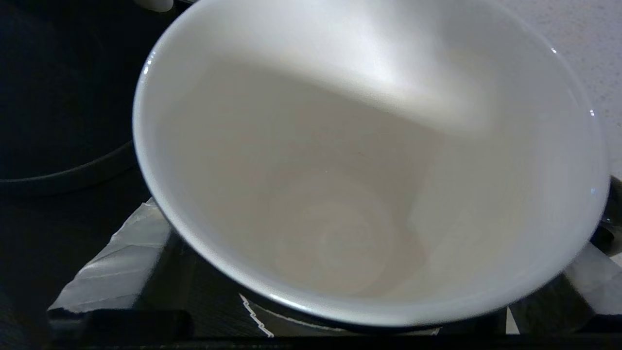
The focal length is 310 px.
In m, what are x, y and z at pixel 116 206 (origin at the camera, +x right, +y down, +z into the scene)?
(-0.095, 0.014, 0.150)

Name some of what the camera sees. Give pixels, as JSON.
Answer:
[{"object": "cup", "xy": [340, 169]}]

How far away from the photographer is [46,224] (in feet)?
0.478

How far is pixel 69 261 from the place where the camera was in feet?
0.458

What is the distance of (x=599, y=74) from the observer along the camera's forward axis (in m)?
0.207

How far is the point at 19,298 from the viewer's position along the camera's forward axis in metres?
0.135

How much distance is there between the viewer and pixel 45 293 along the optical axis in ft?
0.444

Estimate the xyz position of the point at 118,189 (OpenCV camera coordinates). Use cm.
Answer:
(-9.6, 0.6, 15.3)

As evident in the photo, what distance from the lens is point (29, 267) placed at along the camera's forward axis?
13.8 cm

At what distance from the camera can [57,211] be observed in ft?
0.488

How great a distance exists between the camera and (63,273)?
13.8 cm

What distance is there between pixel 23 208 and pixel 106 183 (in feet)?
0.128
